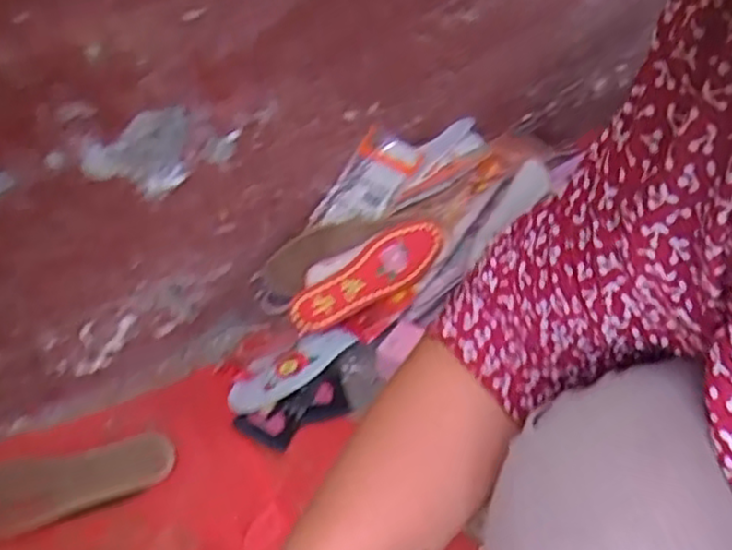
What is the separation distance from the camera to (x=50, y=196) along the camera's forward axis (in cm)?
73.1

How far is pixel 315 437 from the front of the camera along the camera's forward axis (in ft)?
2.790

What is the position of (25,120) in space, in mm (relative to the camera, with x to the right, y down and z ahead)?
(-322, -146, 687)

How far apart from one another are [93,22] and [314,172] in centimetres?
34.0

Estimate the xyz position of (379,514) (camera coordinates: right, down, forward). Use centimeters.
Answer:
(0.7, 12.4, 37.6)

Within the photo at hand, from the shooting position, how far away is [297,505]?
78.2cm

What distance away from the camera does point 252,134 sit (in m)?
0.837

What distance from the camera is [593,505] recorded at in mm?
276

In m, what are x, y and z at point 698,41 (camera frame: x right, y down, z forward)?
(0.111, -0.078, 0.243)

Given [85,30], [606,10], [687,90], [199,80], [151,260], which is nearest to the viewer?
[687,90]

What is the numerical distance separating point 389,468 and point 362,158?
0.632 m

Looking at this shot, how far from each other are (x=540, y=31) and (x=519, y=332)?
77.1 cm

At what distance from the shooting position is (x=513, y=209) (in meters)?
1.012

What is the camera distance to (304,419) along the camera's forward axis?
33.99 inches

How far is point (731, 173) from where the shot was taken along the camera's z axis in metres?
0.231

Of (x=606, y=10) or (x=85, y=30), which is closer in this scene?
(x=85, y=30)

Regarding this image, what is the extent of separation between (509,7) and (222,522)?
74.1cm

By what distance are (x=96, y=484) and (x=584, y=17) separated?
92.0 cm

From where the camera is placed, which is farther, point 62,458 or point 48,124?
point 62,458

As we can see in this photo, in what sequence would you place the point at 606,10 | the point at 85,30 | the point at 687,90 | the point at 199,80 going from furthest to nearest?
the point at 606,10 > the point at 199,80 > the point at 85,30 > the point at 687,90

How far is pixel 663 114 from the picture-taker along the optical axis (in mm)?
264

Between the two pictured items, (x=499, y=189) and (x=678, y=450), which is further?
(x=499, y=189)

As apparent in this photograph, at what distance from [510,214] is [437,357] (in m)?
0.639
